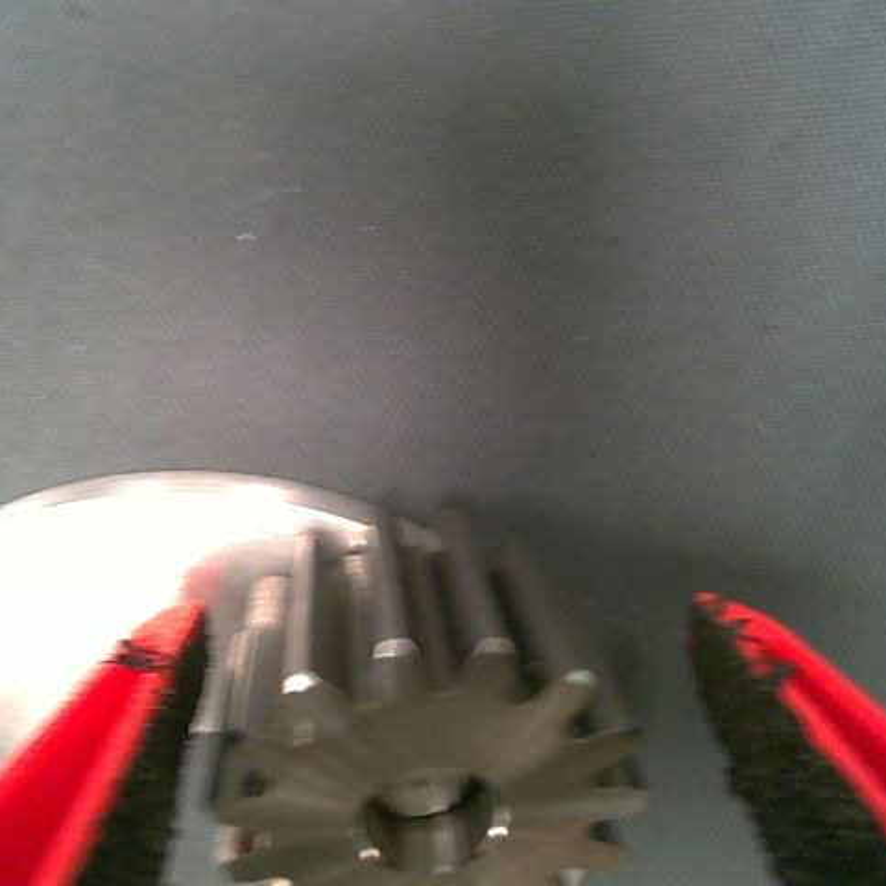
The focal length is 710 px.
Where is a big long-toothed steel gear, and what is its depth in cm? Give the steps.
Location: (425, 733)
Endpoints: (227, 698), (617, 698)
Apparent size = 617 - 227 = 390 px
Real size ≈ 4.3 cm
Distance = focal length × real size / apparent size = 710 × 4.3 / 390 = 7.8 cm
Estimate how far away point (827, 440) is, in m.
0.11
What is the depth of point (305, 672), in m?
0.07
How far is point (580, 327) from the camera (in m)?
0.10
